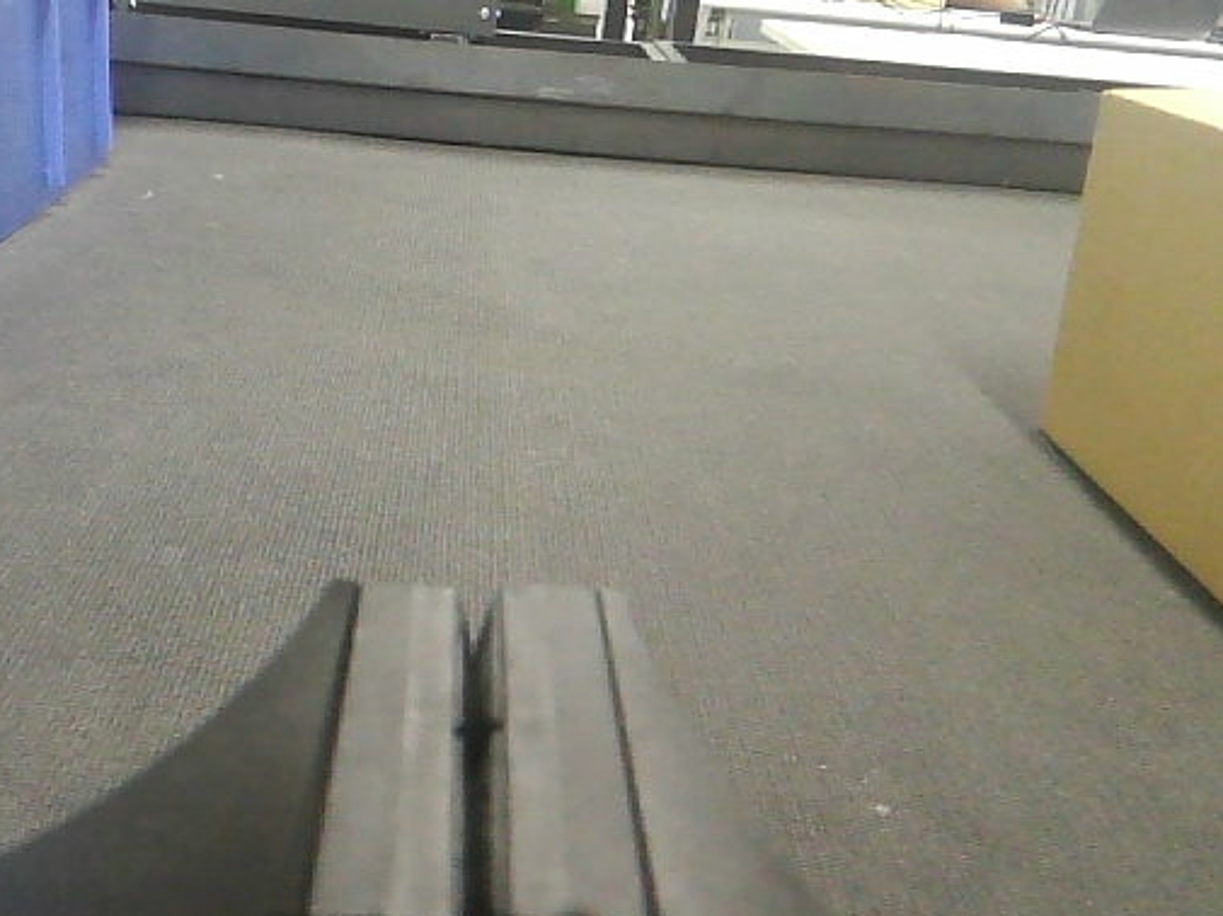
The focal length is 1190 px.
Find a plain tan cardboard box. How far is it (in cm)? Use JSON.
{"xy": [1151, 362], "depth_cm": 43.9}
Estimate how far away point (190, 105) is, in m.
0.941
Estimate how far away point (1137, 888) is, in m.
0.281
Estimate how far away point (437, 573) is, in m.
0.382
